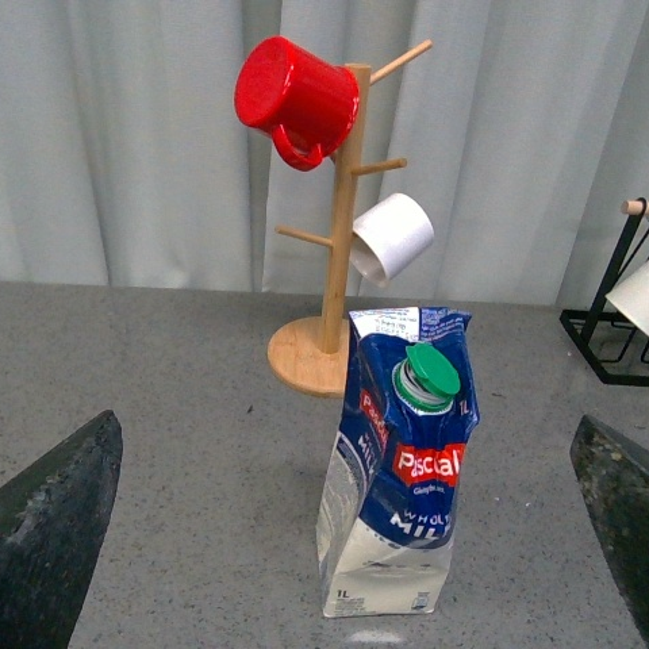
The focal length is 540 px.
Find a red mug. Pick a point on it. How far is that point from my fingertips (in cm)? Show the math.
Where the fingertips would meet: at (347, 431), depth ≈ 10.2 cm
Red mug: at (291, 95), depth ≈ 37.4 cm
Forward = object depth − fingertip depth = 37.4 − 10.2 = 27.2 cm
Right of the fingertips ≈ -1.1 cm
Down from the fingertips ≈ -18.4 cm
Total distance = √(forward² + right² + down²) = √(27.2² + (-1.1)² + (-18.4)²) = 32.9 cm
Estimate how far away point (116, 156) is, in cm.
60.9
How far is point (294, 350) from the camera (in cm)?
57.5
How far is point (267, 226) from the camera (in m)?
0.63
